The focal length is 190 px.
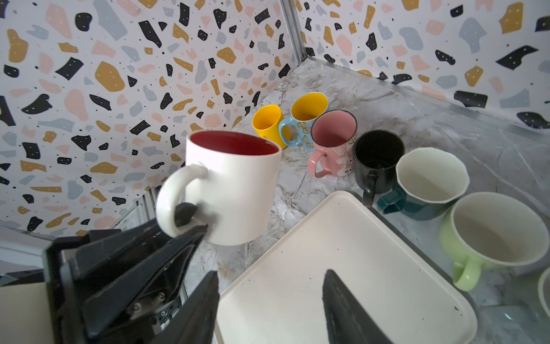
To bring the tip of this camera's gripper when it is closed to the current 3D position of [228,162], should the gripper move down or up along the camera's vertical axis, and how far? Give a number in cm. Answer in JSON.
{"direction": "up", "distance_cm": 5.6}

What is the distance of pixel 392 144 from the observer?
1.167ft

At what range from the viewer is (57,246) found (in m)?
0.145

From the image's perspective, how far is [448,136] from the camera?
0.399m

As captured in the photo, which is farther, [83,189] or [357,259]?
[83,189]

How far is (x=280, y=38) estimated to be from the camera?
687 mm

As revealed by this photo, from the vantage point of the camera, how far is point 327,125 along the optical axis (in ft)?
1.359

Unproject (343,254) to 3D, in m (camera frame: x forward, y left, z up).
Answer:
(0.368, -0.139, -0.151)

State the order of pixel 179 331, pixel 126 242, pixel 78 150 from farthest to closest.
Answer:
1. pixel 78 150
2. pixel 126 242
3. pixel 179 331

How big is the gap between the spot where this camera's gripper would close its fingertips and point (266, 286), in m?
0.345

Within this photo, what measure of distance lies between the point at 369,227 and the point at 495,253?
6.52 inches

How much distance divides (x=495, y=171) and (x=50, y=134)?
0.970 m

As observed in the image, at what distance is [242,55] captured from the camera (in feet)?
2.127

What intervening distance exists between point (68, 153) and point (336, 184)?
2.336 ft

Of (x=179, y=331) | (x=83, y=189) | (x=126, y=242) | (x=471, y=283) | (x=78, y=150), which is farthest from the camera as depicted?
(x=83, y=189)

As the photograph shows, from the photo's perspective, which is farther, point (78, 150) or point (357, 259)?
point (78, 150)

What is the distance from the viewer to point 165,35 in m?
0.513

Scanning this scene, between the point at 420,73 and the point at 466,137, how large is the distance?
0.584ft

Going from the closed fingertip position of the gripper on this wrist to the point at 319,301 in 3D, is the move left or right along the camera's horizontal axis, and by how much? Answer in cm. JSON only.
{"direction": "right", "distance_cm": 8.9}

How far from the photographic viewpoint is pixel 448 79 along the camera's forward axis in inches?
16.73

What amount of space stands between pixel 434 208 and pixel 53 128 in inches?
32.32

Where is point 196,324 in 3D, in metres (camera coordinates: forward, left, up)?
(0.067, 0.026, -0.050)

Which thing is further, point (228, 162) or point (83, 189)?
point (83, 189)

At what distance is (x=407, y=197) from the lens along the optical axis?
0.924 ft

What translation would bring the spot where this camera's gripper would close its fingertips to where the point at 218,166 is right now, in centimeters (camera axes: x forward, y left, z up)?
(4.7, 3.7, 5.3)

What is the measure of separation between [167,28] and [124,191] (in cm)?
49.8

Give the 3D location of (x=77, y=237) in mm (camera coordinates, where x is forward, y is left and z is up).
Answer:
(157, 158, -51)
